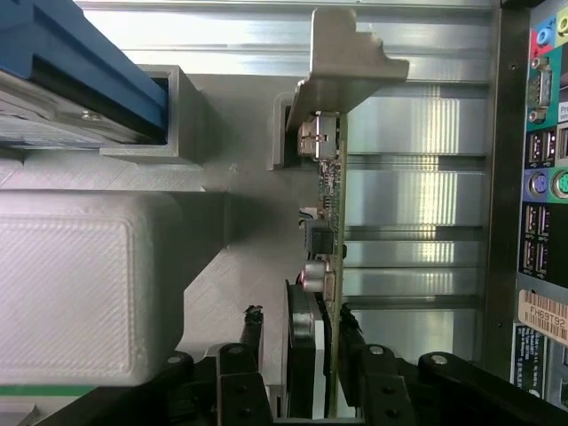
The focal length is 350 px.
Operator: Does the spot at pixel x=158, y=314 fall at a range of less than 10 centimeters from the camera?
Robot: Yes
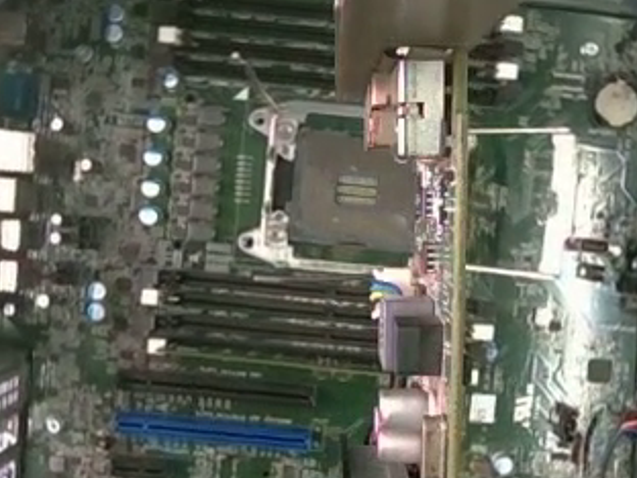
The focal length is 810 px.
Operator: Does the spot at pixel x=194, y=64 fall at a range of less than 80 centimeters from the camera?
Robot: Yes
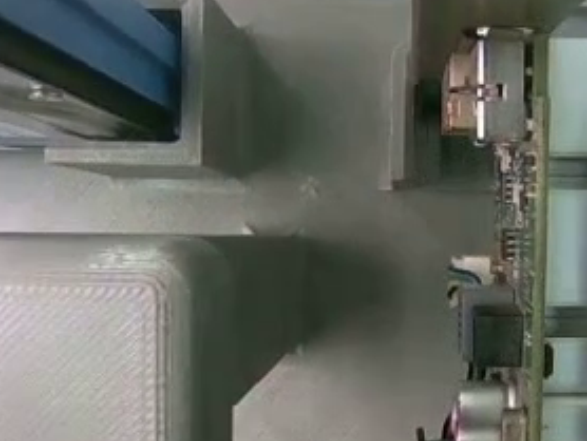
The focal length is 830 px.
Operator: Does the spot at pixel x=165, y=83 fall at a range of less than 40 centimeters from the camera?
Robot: Yes
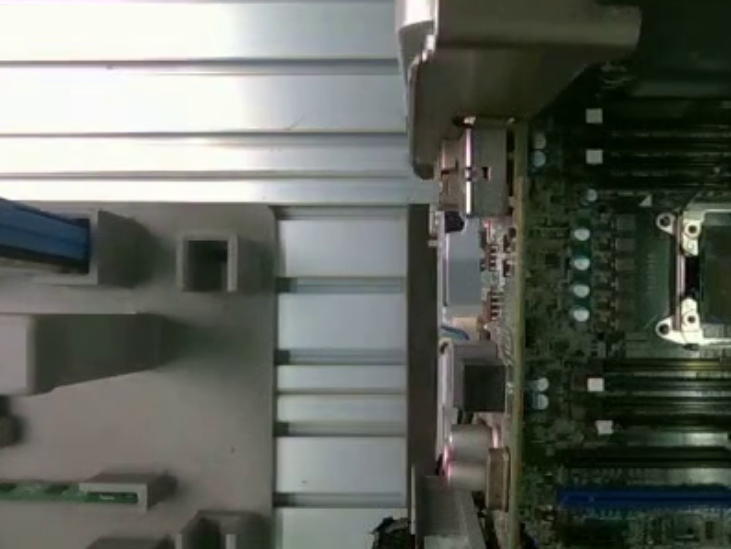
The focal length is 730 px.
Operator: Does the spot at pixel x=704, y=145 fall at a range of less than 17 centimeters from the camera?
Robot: No
